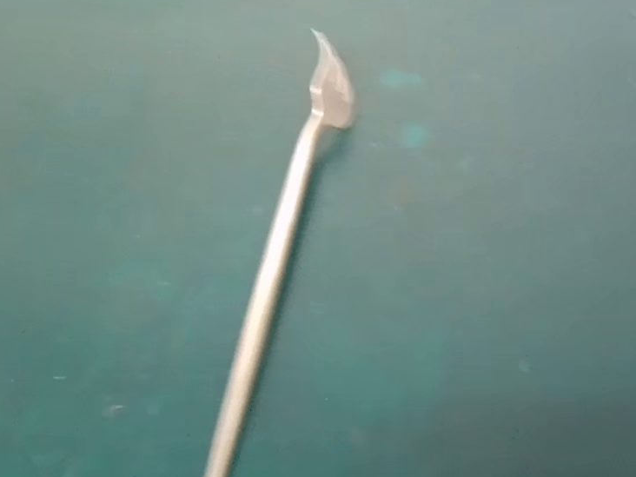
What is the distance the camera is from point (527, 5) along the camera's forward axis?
0.360 m

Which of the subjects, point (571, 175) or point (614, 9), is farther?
point (614, 9)

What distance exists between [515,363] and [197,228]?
0.155 m

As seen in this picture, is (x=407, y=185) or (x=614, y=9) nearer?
(x=407, y=185)

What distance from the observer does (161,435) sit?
0.222 metres

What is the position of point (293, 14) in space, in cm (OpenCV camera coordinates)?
(-1.1, -12.8, 39.0)

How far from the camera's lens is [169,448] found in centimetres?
21.8

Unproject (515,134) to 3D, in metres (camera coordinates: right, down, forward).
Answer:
(0.102, -0.049, 0.290)

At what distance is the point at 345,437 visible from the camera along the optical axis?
0.206 metres

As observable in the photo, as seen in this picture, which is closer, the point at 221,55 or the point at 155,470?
the point at 155,470

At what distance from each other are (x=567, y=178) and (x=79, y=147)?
247mm

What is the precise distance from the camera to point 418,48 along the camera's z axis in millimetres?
348

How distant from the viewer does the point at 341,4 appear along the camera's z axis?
390mm

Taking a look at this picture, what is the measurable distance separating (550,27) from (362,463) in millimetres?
270

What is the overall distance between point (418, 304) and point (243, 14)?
0.779 ft

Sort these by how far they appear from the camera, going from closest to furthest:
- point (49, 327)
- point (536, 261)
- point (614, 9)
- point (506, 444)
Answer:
point (506, 444) < point (536, 261) < point (49, 327) < point (614, 9)

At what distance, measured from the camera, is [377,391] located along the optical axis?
0.215 m

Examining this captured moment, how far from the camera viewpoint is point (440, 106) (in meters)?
0.313

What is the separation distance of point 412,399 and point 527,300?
0.063 m

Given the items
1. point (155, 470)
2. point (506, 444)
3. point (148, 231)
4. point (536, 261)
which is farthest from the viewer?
point (148, 231)

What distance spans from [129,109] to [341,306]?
0.177 meters

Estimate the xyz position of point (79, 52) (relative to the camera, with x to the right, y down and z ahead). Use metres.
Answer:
(-0.134, -0.099, 0.395)

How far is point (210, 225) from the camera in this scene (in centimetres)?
28.6
